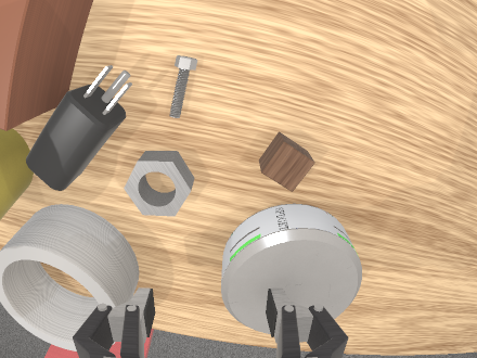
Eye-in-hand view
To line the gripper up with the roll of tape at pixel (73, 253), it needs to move 3.0 inches left.
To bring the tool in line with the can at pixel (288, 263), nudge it right.
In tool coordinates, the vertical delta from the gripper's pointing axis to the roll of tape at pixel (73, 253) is 1.1 inches up.
